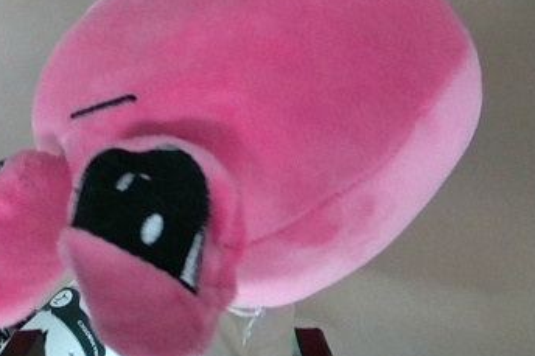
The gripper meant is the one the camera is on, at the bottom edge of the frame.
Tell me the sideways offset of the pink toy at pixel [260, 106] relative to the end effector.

Right by 2 cm.

